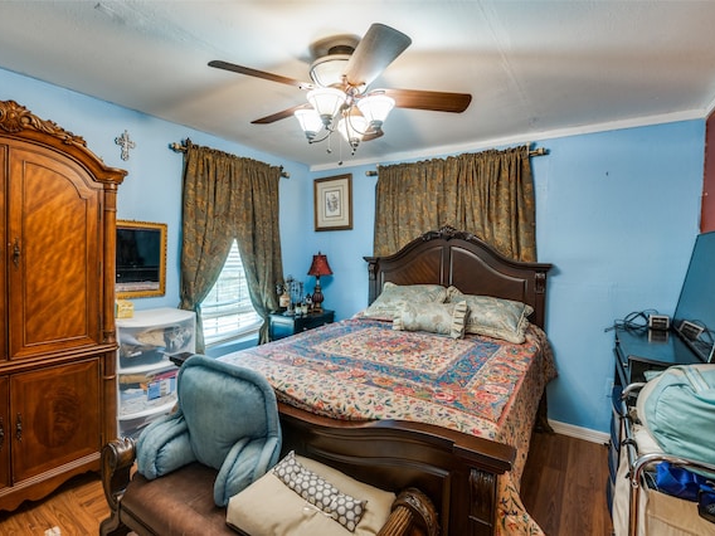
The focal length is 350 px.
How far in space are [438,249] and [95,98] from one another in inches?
120

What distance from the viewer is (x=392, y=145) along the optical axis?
3.41 meters

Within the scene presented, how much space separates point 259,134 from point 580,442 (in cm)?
378

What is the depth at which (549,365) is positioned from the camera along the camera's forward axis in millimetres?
2899

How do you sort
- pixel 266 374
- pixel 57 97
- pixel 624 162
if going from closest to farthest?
pixel 266 374
pixel 57 97
pixel 624 162

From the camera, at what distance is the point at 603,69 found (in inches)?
78.9

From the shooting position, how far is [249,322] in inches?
146

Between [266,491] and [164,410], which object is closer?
[266,491]

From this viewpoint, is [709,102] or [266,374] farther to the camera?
[709,102]

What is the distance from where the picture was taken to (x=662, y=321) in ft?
8.41

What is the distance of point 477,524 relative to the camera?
1.16 meters

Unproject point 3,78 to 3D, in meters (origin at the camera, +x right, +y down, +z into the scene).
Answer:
(-2.14, -1.14, 2.01)

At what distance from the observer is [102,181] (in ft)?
7.10

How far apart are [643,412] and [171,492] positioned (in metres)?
1.83

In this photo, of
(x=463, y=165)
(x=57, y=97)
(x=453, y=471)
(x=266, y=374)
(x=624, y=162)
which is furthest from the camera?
(x=463, y=165)

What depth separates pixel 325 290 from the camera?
14.1 feet

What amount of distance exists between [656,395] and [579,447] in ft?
6.55

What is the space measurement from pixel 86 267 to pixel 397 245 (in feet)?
8.75

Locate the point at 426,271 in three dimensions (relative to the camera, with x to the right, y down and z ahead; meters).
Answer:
(0.68, 0.03, 3.48)

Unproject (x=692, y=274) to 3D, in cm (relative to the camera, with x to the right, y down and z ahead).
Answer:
(224, 5, 239)

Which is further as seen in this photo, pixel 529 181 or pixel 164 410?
pixel 529 181

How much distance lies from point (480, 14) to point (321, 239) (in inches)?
119

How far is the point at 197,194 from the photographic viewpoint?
303cm
